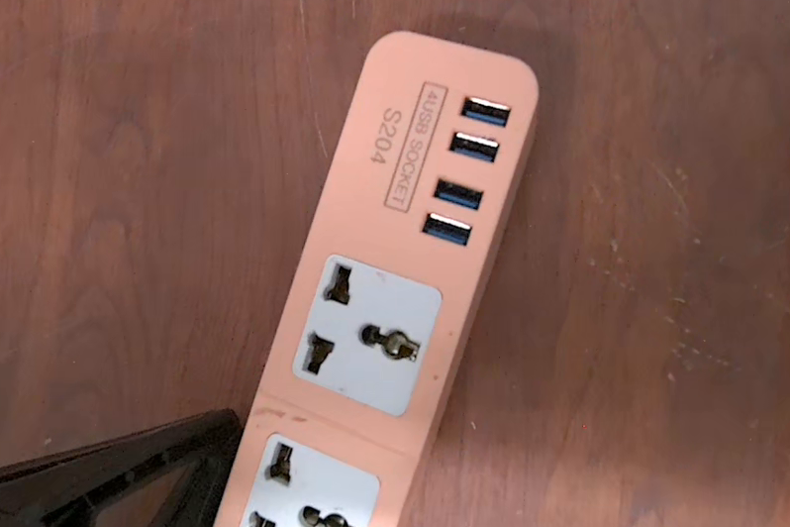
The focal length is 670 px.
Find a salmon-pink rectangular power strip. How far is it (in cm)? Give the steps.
Location: (435, 144)
Opposite edges: (287, 305), (459, 362)
Span in the image = sqrt((459 - 287)**2 + (362 - 305)**2) = 181 px
True span ~ 4.9 cm
Depth = focal length * true span / span in the image = 670 * 4.9 / 181 = 18.1 cm
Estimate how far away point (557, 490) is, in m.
0.200
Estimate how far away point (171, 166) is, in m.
0.241
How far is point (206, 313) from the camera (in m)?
0.232
